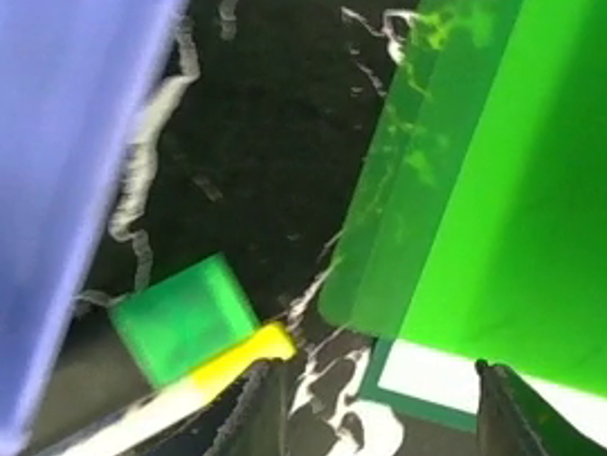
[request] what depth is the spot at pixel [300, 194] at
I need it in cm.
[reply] 26.7 centimeters
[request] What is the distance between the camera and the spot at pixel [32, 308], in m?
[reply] 0.221 meters
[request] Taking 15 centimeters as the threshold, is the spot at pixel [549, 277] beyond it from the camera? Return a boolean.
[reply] true
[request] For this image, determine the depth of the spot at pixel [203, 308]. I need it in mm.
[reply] 247 millimeters
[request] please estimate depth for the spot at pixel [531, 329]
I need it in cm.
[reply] 28.8 centimeters
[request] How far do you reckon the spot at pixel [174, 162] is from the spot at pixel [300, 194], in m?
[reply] 0.038 meters
